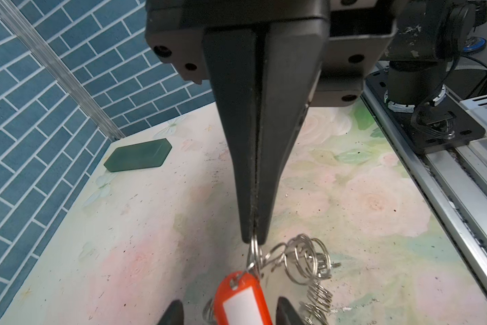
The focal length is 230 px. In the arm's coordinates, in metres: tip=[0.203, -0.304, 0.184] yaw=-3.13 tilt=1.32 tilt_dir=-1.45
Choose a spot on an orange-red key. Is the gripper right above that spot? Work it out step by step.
Orange-red key: pixel (243, 313)
Spot straight below the gripper: (224, 309)
Gap right in the picture ~ 0.010 m
Gap up in the picture ~ -0.005 m
Picture right, in the arm's axes = (cos(yaw), sin(yaw)) = (cos(-3.13), sin(-3.13)) = (-1.000, -0.012)
Picture up, in the arm's axes = (-sin(yaw), cos(yaw)) = (0.012, -1.000)
Move = gap right * picture right + gap up * picture up = 0.010 * (-1.000, -0.012) + (-0.005) * (0.012, -1.000) = (-0.010, 0.005) m
Target = tip + move = (0.203, -0.304) + (-0.010, 0.005) = (0.193, -0.299) m
Length of the move = sqrt((-0.010)**2 + 0.005**2) = 0.011 m
Lined up (within 0.02 m)? 0.011 < 0.02, so yes
